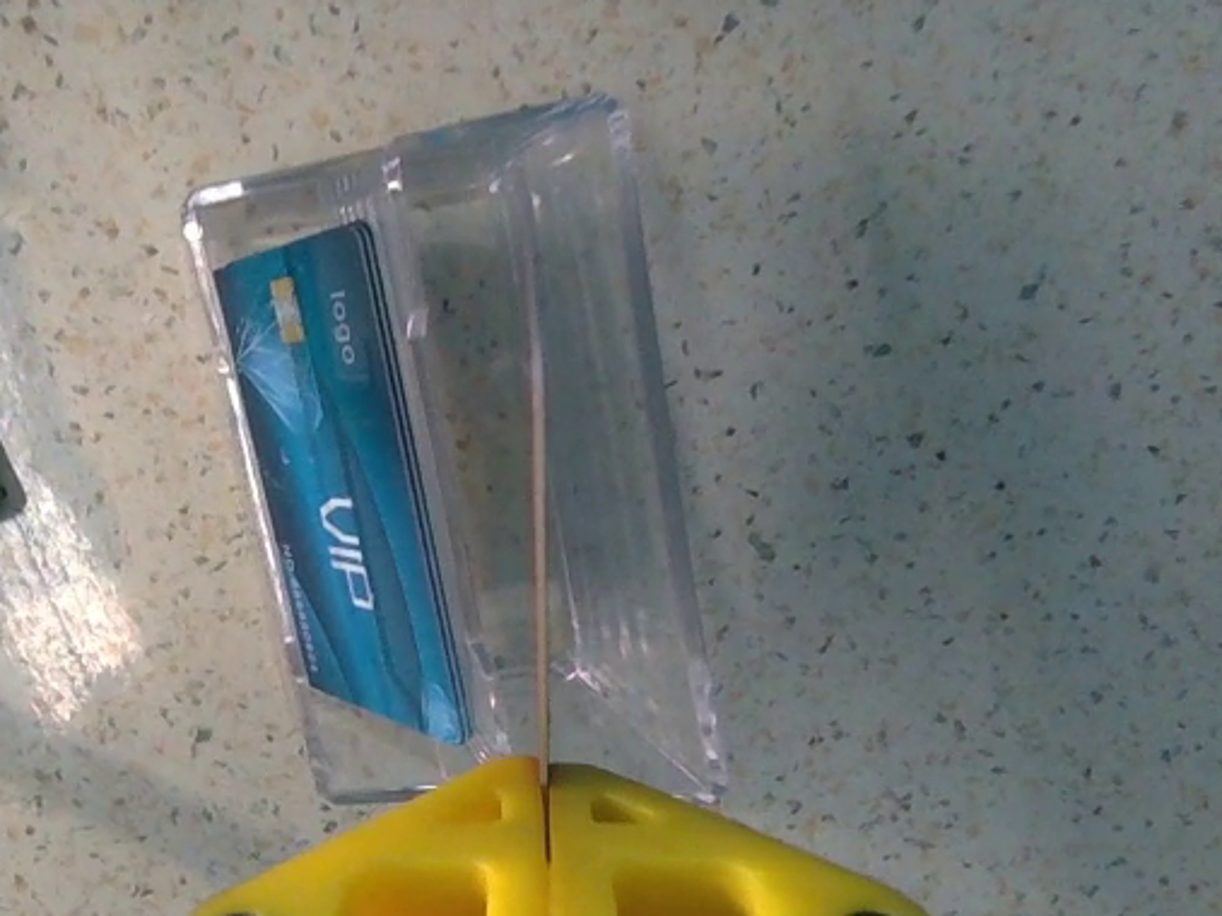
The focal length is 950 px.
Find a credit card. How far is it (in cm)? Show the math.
Pixel: (304, 307)
Opposite edges: (291, 244), (391, 720)
Span in the image = sqrt((391 - 291)^2 + (720 - 244)^2) = 486 px
True span ≈ 8.5 cm
Depth = focal length * true span / span in the image = 950 * 8.5 / 486 = 16.6 cm
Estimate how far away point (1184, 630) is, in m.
0.202
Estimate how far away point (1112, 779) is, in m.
0.208
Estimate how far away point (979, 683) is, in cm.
20.4
